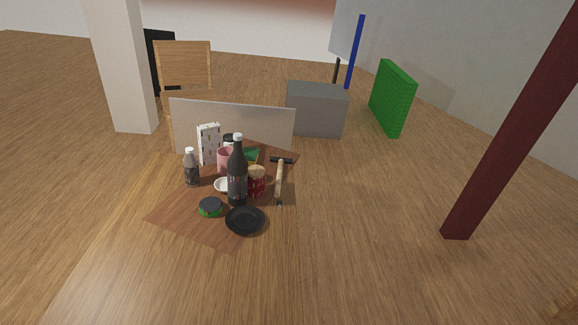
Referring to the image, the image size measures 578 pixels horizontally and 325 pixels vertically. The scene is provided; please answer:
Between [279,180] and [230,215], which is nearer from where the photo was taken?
[230,215]

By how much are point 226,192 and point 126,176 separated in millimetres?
1364

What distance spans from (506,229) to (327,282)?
147.7 centimetres

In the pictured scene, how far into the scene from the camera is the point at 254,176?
1.084 metres

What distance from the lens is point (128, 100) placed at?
7.951 ft

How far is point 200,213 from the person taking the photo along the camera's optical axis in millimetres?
1046

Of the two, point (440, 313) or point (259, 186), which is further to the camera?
point (440, 313)

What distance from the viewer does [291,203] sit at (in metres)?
1.151

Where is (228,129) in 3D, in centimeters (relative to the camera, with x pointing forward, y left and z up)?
(163.5, 35.1, 18.7)

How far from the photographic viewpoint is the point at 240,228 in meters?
1.009

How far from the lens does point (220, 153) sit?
1.259 m

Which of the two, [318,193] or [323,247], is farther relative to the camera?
[318,193]

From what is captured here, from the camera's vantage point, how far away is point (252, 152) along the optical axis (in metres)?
1.364

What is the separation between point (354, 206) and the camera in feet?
6.924

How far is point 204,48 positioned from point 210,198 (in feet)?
5.388

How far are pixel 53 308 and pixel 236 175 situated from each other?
602mm

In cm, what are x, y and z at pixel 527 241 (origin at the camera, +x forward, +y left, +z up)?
(199.8, -167.7, -55.6)
